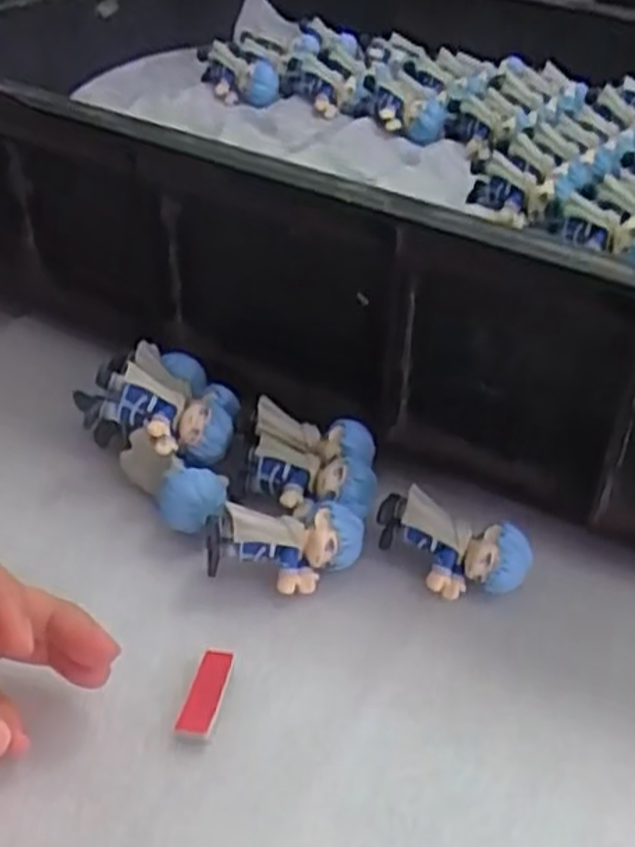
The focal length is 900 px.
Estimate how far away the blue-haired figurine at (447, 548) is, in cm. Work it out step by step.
Edge pixels: (377, 514), (527, 574)
True size ≈ 6.6 cm
Apparent size = √((527 − 377)² + (574 − 514)²) = 162 px
Depth = focal length × true size / apparent size = 900 × 6.6 / 162 = 36.7 cm
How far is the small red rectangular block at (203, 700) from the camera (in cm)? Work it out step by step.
Edge pixels: (221, 650), (188, 739)
True size ≈ 3.4 cm
Apparent size = √((221 − 188)² + (739 − 650)²) = 95 px
Depth = focal length × true size / apparent size = 900 × 3.4 / 95 = 32.2 cm
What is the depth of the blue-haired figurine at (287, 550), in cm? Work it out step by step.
Edge pixels: (206, 548), (363, 547)
True size ≈ 6.3 cm
Apparent size = √((363 − 206)² + (548 − 547)²) = 157 px
Depth = focal length × true size / apparent size = 900 × 6.3 / 157 = 36.1 cm
